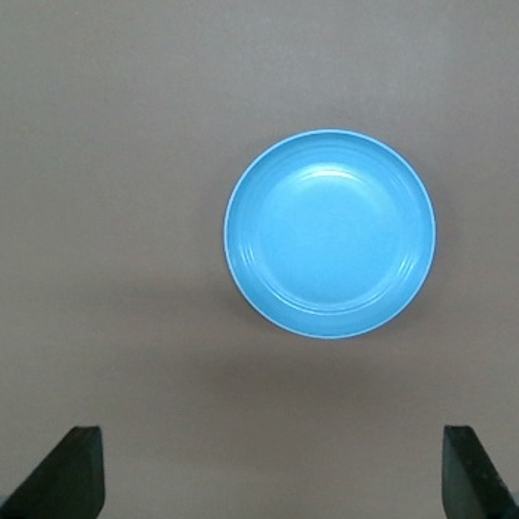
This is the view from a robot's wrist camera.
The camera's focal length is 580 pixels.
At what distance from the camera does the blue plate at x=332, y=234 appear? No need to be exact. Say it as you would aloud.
fifty-six centimetres

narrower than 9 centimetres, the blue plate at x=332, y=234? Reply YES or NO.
NO

